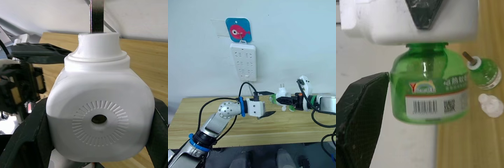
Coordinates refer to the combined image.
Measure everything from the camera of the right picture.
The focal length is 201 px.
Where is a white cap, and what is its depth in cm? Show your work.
Pixel: (491, 105)
Edge pixels: (480, 94), (501, 114)
Span in the image = √((501 - 480)² + (114 - 94)²) = 29 px
Real span ≈ 4.0 cm
Distance from the camera = focal length × real span / span in the image = 201 × 4.0 / 29 = 27.7 cm
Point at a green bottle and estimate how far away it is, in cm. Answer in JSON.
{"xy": [429, 83], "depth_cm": 9.5}
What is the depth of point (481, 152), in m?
0.273
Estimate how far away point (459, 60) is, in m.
0.103
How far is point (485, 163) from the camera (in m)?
0.262
